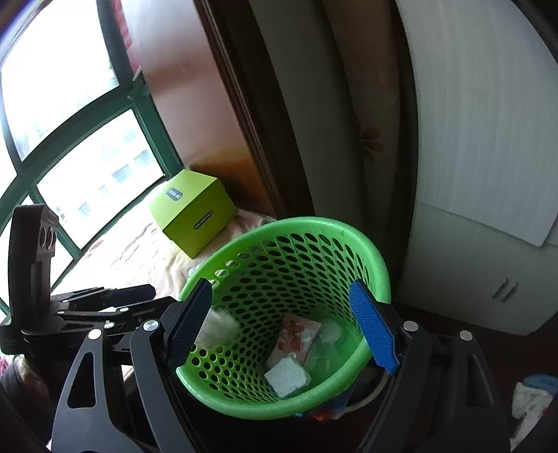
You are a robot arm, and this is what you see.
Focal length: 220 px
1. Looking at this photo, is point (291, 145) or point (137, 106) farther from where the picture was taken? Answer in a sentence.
For point (291, 145) versus point (137, 106), the deeper object is point (137, 106).
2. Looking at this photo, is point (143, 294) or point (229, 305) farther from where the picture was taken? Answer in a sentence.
For point (143, 294) versus point (229, 305), the deeper object is point (229, 305).
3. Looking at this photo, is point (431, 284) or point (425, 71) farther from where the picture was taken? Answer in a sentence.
For point (431, 284) versus point (425, 71), the deeper object is point (431, 284).
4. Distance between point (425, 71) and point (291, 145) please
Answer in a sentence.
Going straight from point (425, 71) to point (291, 145) covers 280 millimetres.
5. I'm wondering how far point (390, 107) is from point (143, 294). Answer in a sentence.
The distance from point (143, 294) to point (390, 107) is 571 millimetres.
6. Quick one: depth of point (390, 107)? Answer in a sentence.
The distance between the lens and point (390, 107) is 399 millimetres.
